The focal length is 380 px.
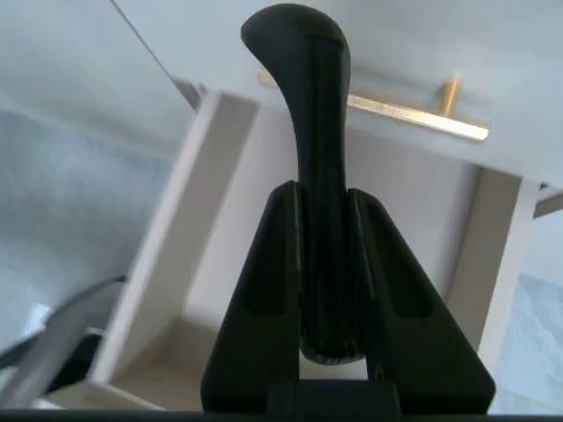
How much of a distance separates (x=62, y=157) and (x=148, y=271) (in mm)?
856

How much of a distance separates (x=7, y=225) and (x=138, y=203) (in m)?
0.381

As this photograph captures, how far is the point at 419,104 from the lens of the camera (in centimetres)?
25.7

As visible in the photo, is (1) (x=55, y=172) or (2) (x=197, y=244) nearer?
(2) (x=197, y=244)

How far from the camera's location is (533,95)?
202 mm

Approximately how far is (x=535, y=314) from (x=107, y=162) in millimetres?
1102

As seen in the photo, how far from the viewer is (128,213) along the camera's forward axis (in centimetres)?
100.6

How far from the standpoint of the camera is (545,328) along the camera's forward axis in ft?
2.569

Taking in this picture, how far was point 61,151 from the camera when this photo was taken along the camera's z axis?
107.4cm

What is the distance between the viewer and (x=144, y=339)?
42.7 cm

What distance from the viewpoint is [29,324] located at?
0.989 metres

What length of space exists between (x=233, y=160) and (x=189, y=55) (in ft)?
0.760

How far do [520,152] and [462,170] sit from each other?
0.881 ft

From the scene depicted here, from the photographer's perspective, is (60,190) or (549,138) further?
(60,190)

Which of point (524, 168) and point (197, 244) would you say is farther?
point (197, 244)

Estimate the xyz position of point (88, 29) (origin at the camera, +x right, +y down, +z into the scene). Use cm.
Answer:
(-14.6, -13.7, 29.2)

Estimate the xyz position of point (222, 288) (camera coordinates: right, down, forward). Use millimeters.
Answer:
(-81, 108, 529)

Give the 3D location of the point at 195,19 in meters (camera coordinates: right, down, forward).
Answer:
(-0.052, -0.116, 0.232)

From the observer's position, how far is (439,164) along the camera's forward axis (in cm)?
53.4

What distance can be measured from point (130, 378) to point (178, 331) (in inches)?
4.21

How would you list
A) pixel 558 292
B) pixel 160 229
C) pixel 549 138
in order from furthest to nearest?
pixel 558 292 → pixel 160 229 → pixel 549 138

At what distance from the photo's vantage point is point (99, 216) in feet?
3.343

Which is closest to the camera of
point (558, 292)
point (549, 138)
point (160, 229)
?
point (549, 138)
